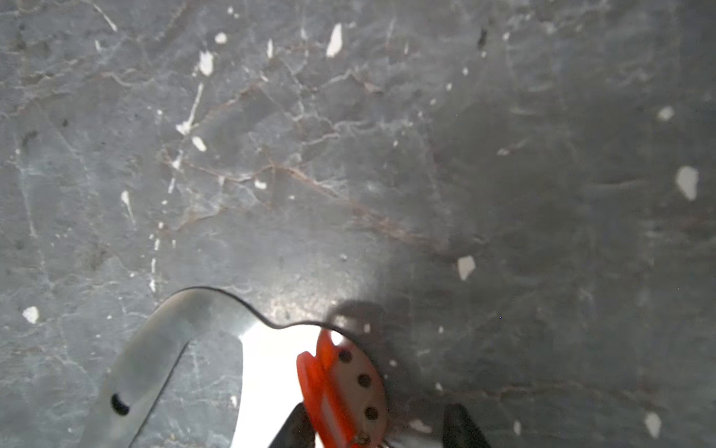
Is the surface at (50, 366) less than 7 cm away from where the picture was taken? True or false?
false
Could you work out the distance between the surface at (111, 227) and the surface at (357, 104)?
It's about 89 mm.
